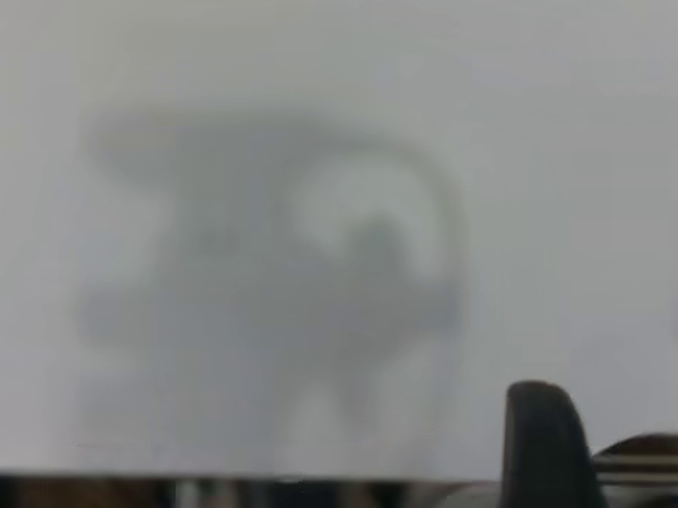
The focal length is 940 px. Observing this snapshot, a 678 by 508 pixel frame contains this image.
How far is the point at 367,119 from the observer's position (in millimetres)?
411

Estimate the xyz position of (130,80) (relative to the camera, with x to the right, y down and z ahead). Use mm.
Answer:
(-89, -74, 407)

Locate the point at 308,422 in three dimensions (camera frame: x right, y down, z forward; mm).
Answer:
(-13, 74, 418)

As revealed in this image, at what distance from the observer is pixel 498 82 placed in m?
0.412

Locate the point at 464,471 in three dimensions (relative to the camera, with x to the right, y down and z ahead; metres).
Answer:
(0.056, 0.098, 0.422)

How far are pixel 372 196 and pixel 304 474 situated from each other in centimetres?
12.7

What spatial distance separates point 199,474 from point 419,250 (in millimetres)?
137

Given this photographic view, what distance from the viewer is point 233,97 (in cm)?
40.9

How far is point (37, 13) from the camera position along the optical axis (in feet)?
1.328

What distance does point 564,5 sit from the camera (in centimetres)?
41.1

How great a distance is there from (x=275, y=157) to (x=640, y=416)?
201 mm

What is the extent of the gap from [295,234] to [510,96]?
11.3 centimetres

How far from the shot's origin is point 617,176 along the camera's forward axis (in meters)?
0.416

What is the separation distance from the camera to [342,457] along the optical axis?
419 mm

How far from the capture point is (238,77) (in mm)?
408

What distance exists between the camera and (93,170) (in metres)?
0.409

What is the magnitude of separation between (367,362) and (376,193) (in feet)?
0.247

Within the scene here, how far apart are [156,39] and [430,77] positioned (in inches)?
4.67
